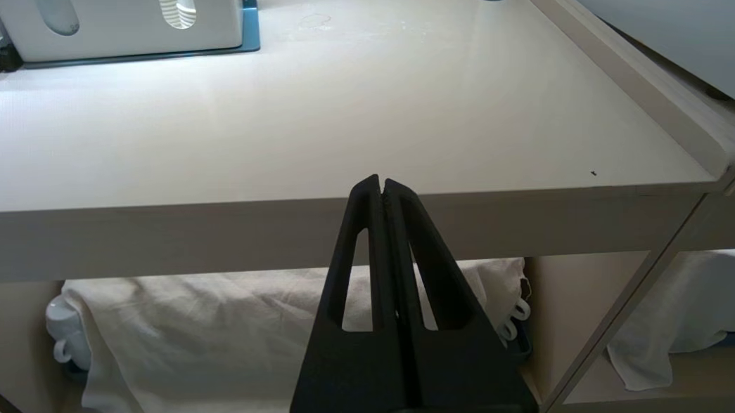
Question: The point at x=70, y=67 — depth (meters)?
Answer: 0.543 meters

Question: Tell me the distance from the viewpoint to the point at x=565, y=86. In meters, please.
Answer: 0.543 meters

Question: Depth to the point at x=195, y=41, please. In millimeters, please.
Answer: 567 millimeters

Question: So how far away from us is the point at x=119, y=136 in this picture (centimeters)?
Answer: 44.3 centimeters

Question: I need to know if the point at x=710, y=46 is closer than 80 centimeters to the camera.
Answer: yes

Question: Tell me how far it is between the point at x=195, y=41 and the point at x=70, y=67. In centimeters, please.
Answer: 15.2 centimeters

